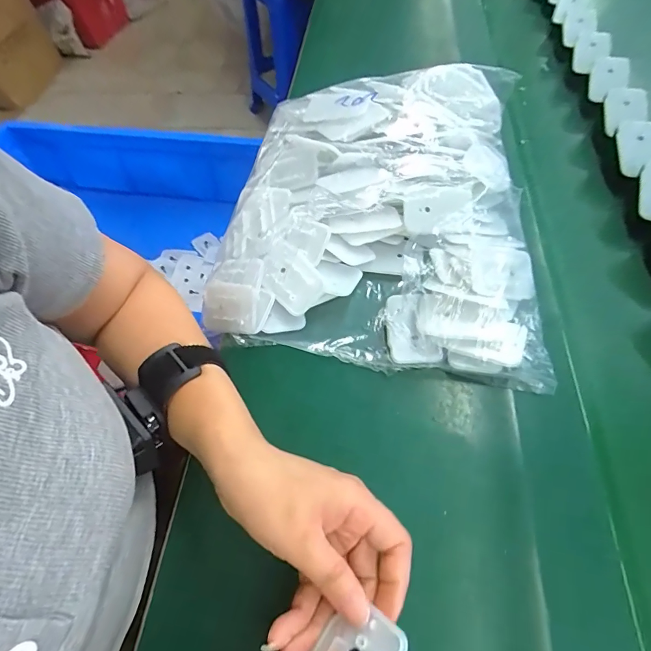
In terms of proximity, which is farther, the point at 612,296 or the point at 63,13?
the point at 63,13

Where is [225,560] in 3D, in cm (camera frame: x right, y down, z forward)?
(-7.1, 16.7, 28.1)

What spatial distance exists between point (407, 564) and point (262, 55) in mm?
1711

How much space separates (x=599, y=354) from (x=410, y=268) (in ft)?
0.637

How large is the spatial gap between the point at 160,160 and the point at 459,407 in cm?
72.2

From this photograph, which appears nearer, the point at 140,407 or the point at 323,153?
the point at 140,407

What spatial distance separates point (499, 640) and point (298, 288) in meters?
0.279

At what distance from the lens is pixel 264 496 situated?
21.2cm

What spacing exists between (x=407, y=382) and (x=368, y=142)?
0.230 m

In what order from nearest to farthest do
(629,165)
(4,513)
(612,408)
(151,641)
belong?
(4,513) → (151,641) → (612,408) → (629,165)

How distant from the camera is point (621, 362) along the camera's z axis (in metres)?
0.351

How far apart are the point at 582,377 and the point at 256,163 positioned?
38.7 centimetres

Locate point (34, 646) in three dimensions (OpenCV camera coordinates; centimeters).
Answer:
(-11.1, 12.2, 15.1)

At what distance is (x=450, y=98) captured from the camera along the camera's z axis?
0.384m

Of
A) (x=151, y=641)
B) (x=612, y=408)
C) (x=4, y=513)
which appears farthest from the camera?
(x=612, y=408)

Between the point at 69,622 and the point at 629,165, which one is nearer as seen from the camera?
the point at 69,622

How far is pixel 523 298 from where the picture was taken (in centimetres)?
33.4

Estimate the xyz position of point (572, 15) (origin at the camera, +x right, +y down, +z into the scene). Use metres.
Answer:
(0.322, -0.403, 0.515)

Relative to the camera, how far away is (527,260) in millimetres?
335

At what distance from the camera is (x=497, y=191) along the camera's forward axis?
14.88 inches

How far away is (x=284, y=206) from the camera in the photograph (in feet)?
1.261

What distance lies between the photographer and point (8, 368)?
6.77 inches

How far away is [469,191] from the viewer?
35.8 cm
